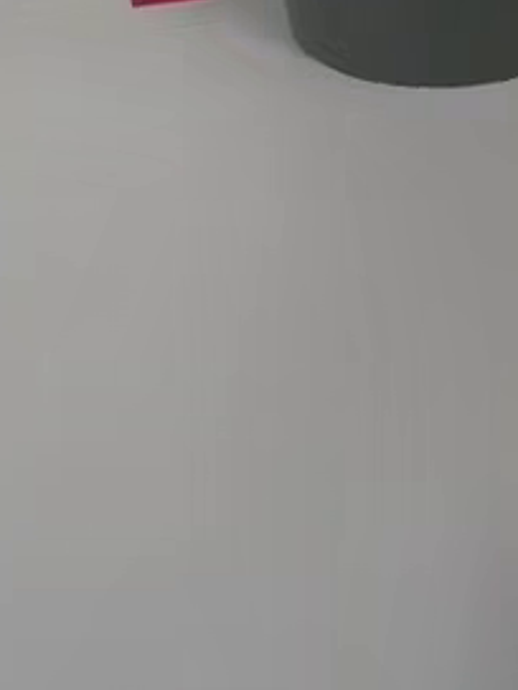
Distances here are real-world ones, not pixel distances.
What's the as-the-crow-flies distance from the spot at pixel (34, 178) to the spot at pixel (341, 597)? distance from the spot at pixel (34, 178) to the spot at pixel (341, 597) is roughly 0.246 metres
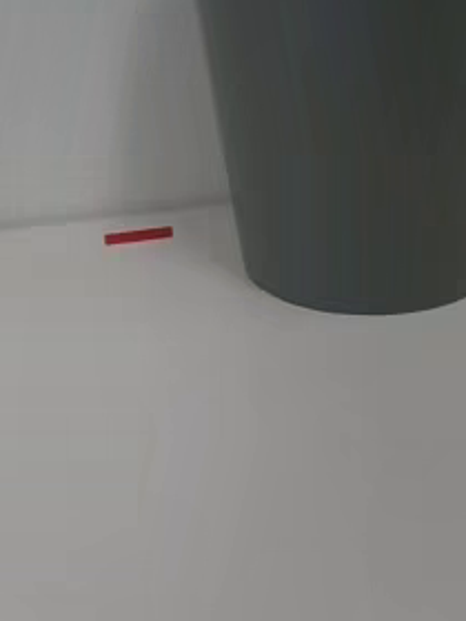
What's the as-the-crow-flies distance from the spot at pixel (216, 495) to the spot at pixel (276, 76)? distance from the spot at pixel (216, 495) to the spot at pixel (276, 76) is roughly 0.202 metres
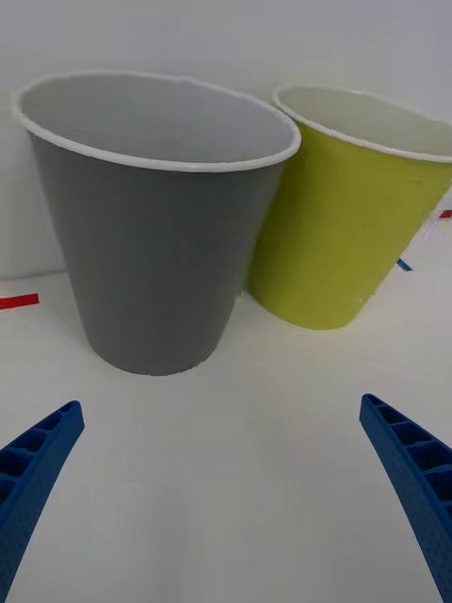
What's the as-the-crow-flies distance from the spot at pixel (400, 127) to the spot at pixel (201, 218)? distance from the spot at pixel (400, 127) to the spot at pixel (201, 218) is roughly 0.325 metres
